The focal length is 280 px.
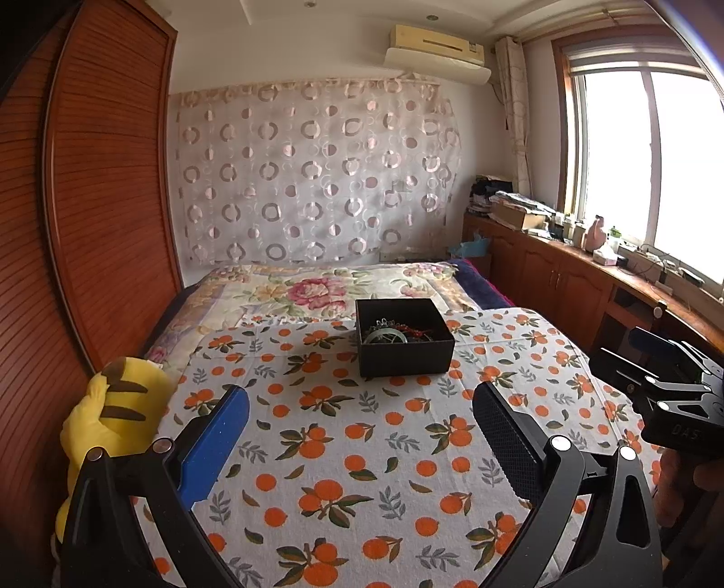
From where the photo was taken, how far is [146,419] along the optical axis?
1.248ft

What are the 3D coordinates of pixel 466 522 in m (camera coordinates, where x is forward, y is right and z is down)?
(0.185, 0.096, 0.196)

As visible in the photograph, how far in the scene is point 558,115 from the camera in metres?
1.289

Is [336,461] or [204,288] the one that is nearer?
[336,461]

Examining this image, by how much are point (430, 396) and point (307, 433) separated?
160mm

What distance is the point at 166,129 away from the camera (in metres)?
0.844

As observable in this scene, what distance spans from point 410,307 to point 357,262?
1.862 metres

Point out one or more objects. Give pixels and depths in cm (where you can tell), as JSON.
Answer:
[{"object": "black box", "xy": [404, 337]}, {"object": "bed", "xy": [362, 475], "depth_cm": 24.0}]

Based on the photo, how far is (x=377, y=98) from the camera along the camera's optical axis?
1.685 metres

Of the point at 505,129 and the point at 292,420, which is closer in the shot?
the point at 292,420

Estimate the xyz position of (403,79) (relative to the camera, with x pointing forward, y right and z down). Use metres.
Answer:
(1.625, 0.331, -1.791)

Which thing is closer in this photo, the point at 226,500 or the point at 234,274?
the point at 226,500

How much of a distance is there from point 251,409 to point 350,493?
0.534ft

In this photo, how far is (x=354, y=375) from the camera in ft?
1.233

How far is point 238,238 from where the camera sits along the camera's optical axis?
2.006m

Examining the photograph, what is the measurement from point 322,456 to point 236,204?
2097mm

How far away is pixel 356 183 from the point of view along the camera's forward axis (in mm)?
1989

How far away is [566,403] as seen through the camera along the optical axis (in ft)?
0.984
